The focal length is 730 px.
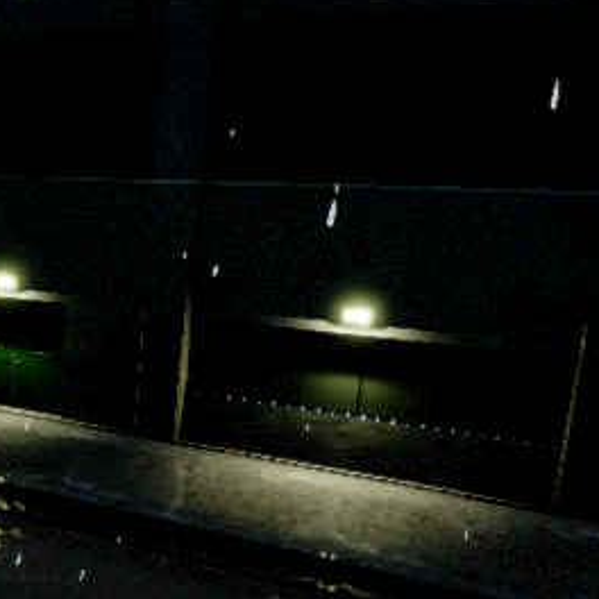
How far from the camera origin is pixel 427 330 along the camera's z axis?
42.8 feet

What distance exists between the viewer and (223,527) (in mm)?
8252

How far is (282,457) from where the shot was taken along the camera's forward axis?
13.6m

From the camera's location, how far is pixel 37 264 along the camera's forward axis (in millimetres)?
15667

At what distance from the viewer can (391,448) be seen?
1304cm

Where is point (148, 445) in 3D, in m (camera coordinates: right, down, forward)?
(-2.96, 2.93, 13.63)

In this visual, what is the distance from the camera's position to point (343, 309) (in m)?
13.5

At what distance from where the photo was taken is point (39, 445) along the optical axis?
12879mm

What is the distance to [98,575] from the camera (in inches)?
274

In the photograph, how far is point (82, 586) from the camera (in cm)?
660
